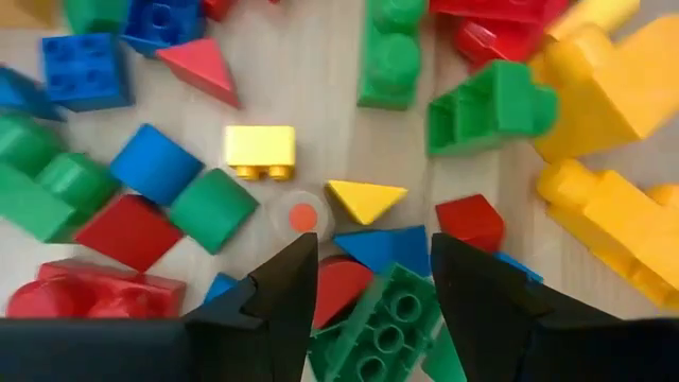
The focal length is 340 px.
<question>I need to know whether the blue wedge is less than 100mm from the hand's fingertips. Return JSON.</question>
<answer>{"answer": true}</answer>
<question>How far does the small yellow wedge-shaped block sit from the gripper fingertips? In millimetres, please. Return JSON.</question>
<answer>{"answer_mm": 64}</answer>
